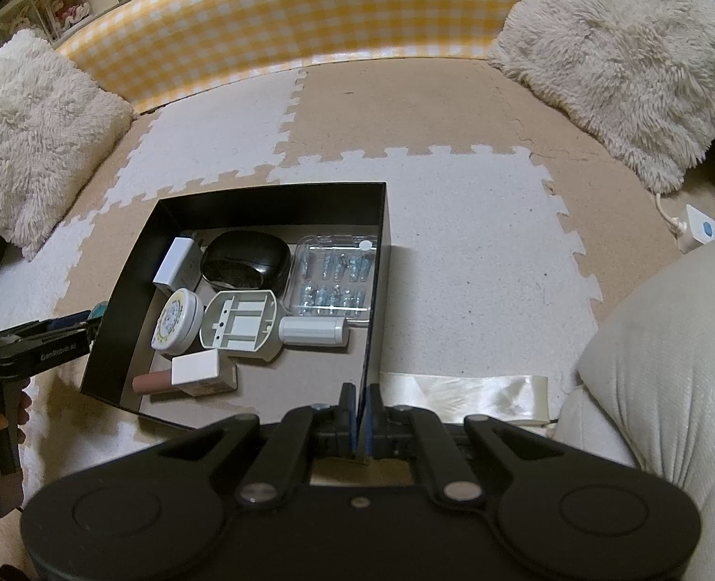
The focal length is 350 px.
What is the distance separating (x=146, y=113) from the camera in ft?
1.802

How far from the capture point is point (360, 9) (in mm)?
411

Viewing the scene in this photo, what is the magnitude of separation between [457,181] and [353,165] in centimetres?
10.8

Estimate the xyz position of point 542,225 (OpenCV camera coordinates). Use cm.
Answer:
(16.8, -6.1, 28.3)

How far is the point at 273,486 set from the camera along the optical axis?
0.054 m

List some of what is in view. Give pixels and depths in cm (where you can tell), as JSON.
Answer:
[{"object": "cream ribbon", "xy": [468, 397], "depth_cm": 21.1}, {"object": "round tin", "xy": [178, 322], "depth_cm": 23.4}, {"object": "pale cushion", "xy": [659, 379], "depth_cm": 12.2}, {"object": "black case", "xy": [245, 261], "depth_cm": 26.0}, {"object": "clear blister pack", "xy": [333, 275]}, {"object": "power strip", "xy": [697, 228]}]

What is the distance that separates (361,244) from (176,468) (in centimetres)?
22.5

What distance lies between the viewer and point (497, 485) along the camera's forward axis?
0.061 metres

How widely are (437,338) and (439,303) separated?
29 millimetres

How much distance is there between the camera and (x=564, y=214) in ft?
0.942

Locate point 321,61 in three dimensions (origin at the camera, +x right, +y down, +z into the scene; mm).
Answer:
(-64, -396, 507)

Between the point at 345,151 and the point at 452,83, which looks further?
the point at 452,83

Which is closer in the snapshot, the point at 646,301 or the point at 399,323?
the point at 646,301

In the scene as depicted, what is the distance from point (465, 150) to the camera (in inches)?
13.54

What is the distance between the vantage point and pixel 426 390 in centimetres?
22.0

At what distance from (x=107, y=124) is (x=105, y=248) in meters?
0.296

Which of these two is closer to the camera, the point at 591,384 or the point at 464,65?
the point at 591,384

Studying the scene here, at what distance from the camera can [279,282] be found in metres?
0.263
